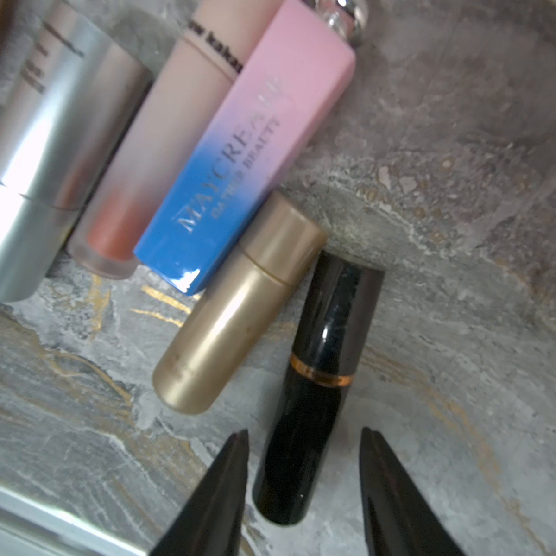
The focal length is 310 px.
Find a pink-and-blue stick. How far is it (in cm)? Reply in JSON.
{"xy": [245, 158], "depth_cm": 7.7}
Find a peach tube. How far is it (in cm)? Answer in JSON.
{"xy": [170, 144], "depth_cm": 8.0}
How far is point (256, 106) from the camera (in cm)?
7.4
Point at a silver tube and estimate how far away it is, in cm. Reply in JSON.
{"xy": [34, 158], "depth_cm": 8.0}
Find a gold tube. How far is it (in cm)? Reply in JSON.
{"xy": [236, 308], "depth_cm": 8.6}
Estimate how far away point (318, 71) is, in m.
0.073
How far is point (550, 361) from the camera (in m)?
0.101
